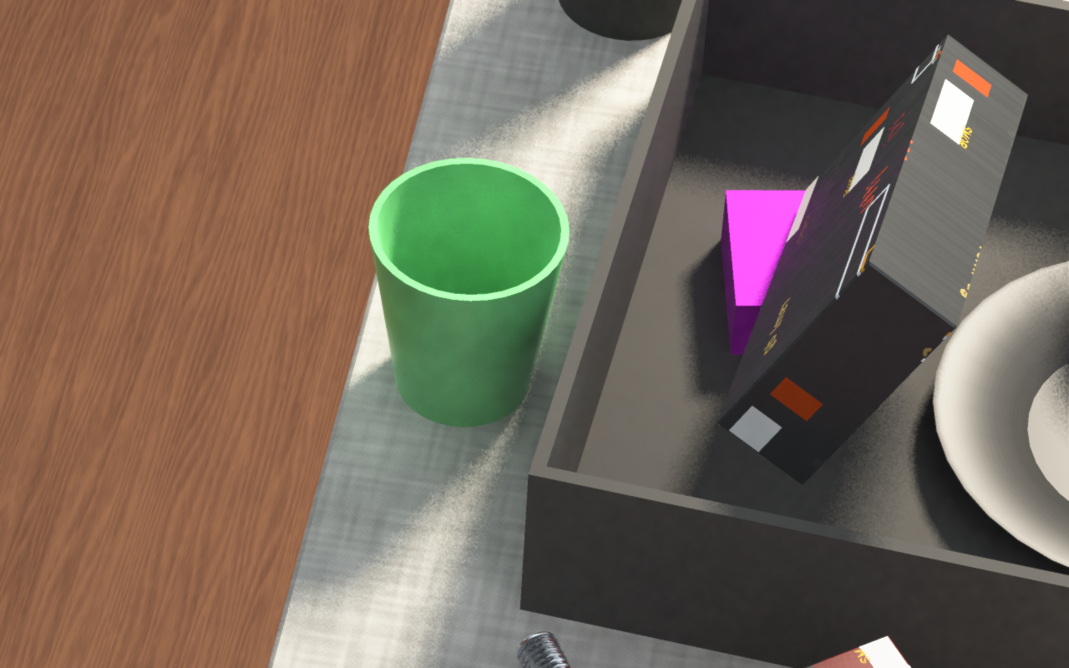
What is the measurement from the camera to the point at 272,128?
9.708 feet

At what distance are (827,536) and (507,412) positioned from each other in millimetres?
178

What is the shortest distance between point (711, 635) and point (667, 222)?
0.707 feet

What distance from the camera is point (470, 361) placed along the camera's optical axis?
1541 mm

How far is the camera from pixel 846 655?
4.693ft

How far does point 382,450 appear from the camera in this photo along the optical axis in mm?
1567

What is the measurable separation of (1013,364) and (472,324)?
21.9cm

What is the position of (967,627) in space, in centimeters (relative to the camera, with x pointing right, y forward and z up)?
(15.3, 146.5, -10.4)

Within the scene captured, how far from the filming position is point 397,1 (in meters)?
3.056

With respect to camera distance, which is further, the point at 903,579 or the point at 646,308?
the point at 646,308

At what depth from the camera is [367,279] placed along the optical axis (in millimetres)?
2861

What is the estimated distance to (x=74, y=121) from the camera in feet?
9.695

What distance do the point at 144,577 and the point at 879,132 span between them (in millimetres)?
1194

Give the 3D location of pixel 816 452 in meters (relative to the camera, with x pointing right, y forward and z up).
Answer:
(0.100, 1.476, -0.042)

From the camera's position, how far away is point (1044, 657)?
1.466 m

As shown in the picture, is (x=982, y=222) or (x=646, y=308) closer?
(x=982, y=222)

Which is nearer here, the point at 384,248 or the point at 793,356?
the point at 793,356
